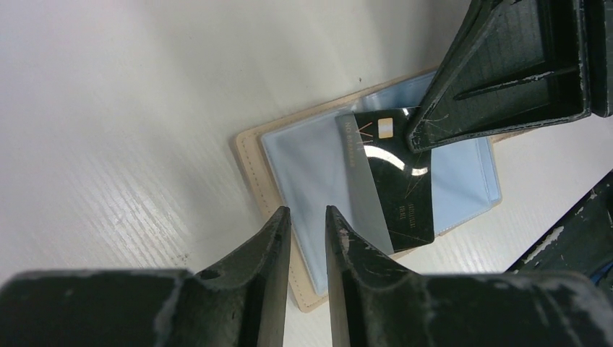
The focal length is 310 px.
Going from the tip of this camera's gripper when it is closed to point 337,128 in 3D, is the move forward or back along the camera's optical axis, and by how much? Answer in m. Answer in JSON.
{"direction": "forward", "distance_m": 0.022}

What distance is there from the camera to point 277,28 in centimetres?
16.3

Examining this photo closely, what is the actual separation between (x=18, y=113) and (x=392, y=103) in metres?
0.18

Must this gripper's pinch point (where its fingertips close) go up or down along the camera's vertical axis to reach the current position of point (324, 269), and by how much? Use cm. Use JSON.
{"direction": "down", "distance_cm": 3.5}

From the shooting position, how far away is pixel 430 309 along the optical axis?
1.25 inches

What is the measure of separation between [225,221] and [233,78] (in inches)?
2.86

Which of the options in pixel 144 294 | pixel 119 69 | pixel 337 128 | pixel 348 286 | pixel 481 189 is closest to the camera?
pixel 144 294

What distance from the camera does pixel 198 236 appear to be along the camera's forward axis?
156mm

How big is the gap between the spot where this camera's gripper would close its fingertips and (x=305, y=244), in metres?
0.03

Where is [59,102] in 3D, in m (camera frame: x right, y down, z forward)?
(-0.110, -0.031, 0.134)

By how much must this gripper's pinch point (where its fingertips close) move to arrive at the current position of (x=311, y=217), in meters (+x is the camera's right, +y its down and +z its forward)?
(0.002, 0.005, 0.021)

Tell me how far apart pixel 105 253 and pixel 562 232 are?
30.9 centimetres

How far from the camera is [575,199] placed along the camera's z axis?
0.812 ft

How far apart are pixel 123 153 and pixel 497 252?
0.24 m

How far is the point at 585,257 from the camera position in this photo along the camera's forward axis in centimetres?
25.1

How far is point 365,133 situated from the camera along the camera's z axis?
0.576 ft

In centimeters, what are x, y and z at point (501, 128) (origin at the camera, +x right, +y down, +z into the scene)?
(9.6, -2.3, 15.7)

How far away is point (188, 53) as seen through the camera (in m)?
0.15

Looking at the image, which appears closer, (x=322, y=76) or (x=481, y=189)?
(x=322, y=76)

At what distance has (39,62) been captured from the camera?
13.1cm

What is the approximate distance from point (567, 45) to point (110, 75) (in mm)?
202

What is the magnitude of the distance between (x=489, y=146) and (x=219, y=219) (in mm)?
180

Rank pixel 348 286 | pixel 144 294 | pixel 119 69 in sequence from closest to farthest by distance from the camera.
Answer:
pixel 144 294
pixel 348 286
pixel 119 69

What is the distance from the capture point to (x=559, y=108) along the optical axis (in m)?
0.15

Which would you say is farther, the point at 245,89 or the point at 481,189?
the point at 481,189

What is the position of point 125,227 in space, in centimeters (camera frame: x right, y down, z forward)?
(-8.7, 2.5, 14.5)
